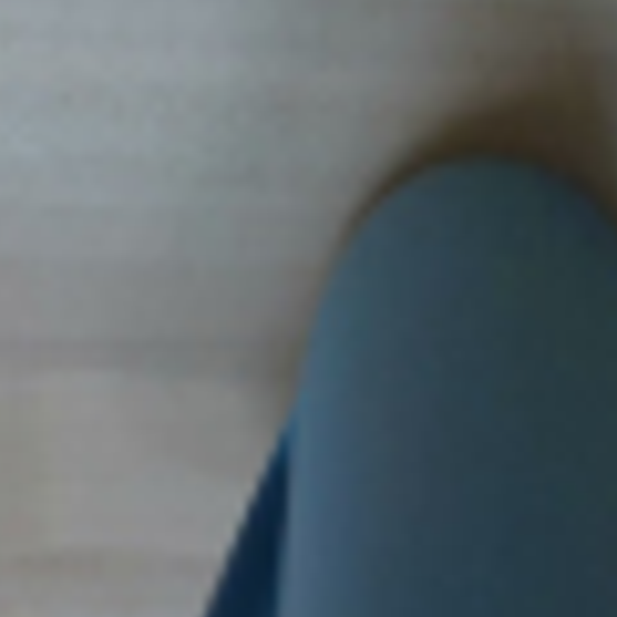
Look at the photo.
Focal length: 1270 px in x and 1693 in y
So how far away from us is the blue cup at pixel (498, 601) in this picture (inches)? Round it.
Looks like 7 in.
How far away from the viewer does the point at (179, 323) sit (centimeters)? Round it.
It's about 26 cm away.
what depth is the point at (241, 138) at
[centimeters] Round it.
I'd say 24 cm.
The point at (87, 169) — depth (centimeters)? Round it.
The depth is 24 cm.
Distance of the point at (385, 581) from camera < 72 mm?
no
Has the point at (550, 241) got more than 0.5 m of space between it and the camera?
no
